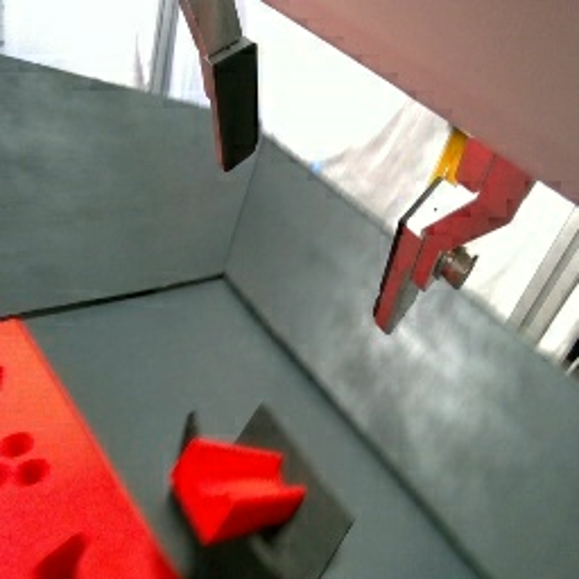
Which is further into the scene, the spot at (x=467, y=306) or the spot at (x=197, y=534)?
the spot at (x=467, y=306)
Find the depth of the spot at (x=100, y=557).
20.5cm
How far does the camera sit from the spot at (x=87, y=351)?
36.9cm
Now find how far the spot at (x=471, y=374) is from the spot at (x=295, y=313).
23.4cm
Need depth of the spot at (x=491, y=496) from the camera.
38.5cm
